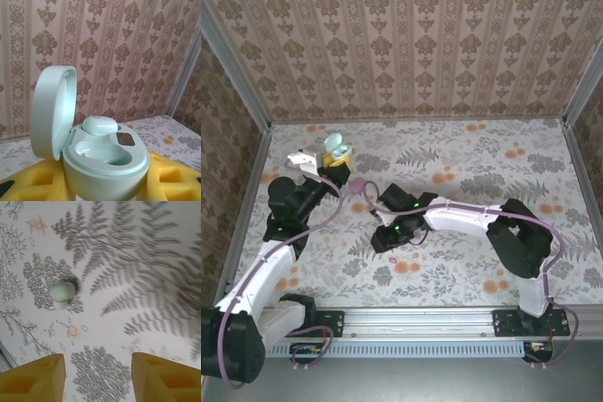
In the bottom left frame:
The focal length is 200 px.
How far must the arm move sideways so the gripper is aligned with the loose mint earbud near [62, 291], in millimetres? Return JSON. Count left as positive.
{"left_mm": 26}
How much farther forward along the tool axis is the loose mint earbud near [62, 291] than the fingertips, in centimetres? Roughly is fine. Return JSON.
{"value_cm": 7}
